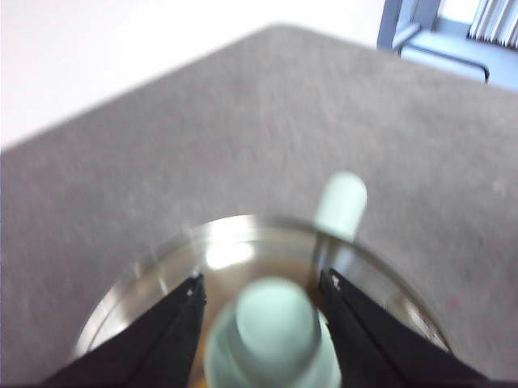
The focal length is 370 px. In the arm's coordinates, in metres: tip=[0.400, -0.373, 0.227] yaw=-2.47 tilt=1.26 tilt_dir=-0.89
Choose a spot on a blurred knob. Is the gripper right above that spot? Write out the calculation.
Blurred knob: at (271, 331)
Where the gripper would land: (268, 291)
Offset right in the picture ≈ 0.001 m
Offset up in the picture ≈ -0.013 m
Picture right, in the arm's axes = (cos(yaw), sin(yaw)) = (cos(-2.47), sin(-2.47)) = (-0.783, -0.622)
Picture up, in the arm's axes = (-sin(yaw), cos(yaw)) = (0.622, -0.783)
Move = offset right * picture right + offset up * picture up = 0.001 * (-0.783, -0.622) + (-0.013) * (0.622, -0.783) = (-0.009, 0.010) m
Goal = tip + move = (0.400, -0.373) + (-0.009, 0.010) = (0.391, -0.363) m
Length of the move = sqrt((-0.009)^2 + 0.010^2) = 0.013 m
Lined up (within 0.02 m)? 0.013 < 0.02, so yes
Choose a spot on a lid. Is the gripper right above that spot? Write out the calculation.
Lid: at (163, 267)
Where the gripper would land: (268, 291)
Offset right in the picture ≈ -0.053 m
Offset up in the picture ≈ 0.044 m
Picture right, in the arm's axes = (cos(yaw), sin(yaw)) = (cos(-2.47), sin(-2.47)) = (-0.783, -0.622)
Picture up, in the arm's axes = (-sin(yaw), cos(yaw)) = (0.622, -0.783)
Move = offset right * picture right + offset up * picture up = -0.053 * (-0.783, -0.622) + 0.044 * (0.622, -0.783) = (0.069, -0.001) m
Goal = tip + move = (0.400, -0.373) + (0.069, -0.001) = (0.469, -0.374) m
Length of the move = sqrt(0.069^2 + (-0.001)^2) = 0.069 m
Lined up (within 0.02 m)? 0.069 >= 0.02, so no
